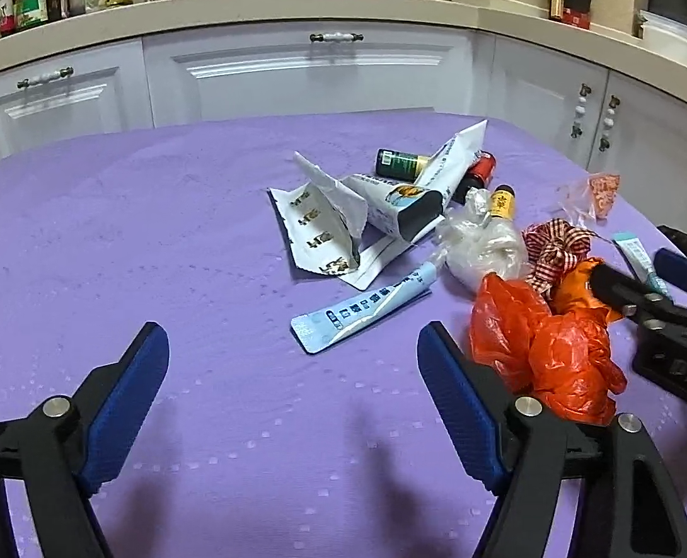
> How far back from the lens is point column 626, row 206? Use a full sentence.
From the viewpoint of this photo, point column 626, row 206 is 34.1 cm away.
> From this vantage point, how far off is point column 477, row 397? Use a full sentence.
Looking through the camera, point column 477, row 397 is about 8.6 cm away.
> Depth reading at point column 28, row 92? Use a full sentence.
Point column 28, row 92 sits 48.8 cm from the camera.
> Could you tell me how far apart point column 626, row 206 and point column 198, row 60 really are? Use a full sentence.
A string stretched from point column 626, row 206 to point column 198, row 60 would measure 73.9 cm.
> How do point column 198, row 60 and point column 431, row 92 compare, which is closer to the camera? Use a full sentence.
Looking at point column 198, row 60 and point column 431, row 92, the camera sits closer to point column 198, row 60.
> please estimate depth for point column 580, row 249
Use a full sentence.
The depth of point column 580, row 249 is 22.4 cm.
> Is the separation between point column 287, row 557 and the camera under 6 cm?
no
